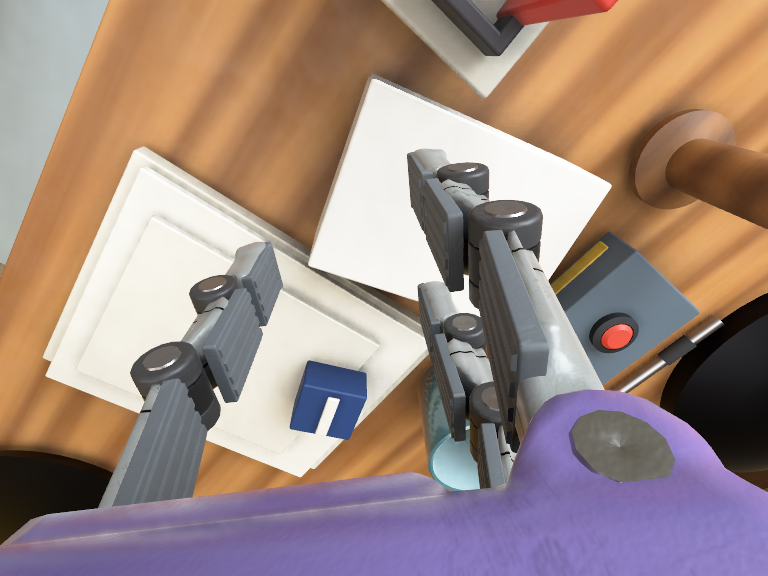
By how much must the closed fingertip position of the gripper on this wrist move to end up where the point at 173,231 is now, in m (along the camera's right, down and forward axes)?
(-0.135, -0.037, 0.142)

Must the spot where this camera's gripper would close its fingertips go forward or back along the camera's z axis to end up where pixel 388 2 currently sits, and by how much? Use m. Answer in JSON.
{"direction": "forward", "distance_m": 0.058}

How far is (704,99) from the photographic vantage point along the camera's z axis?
29.0cm

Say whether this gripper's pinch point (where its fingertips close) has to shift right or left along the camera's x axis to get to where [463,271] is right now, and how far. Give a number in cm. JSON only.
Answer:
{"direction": "right", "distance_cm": 3.3}

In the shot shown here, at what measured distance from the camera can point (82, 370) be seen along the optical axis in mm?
347

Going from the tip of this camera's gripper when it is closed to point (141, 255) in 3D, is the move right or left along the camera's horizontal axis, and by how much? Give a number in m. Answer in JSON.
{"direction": "left", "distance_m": 0.163}

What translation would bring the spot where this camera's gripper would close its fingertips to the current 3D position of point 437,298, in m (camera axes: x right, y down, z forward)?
(0.035, 0.007, 0.012)

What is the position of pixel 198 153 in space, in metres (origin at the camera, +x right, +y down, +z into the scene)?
(-0.133, -0.096, 0.292)

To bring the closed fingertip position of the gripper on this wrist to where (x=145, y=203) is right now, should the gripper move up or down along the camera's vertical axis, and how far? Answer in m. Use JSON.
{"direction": "up", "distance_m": 0.056}

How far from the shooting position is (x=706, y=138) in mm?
279

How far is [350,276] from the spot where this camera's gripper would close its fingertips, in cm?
12.8

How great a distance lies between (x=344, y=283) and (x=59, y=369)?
261 millimetres

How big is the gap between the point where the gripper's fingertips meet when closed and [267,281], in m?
0.028

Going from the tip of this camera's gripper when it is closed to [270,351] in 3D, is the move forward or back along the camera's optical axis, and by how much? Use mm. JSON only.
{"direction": "forward", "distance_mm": 200}

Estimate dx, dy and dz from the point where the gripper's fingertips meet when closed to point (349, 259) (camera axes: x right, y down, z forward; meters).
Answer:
(-0.008, -0.016, 0.121)

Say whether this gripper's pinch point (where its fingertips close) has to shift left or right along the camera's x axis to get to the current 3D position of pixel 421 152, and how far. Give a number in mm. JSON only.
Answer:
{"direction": "right", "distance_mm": 27}

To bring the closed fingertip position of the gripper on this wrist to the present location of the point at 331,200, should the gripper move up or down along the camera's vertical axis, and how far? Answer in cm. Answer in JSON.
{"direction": "up", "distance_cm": 5.0}

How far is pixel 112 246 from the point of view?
0.299 m

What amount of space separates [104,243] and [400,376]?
26.8cm

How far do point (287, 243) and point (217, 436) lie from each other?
0.731 ft
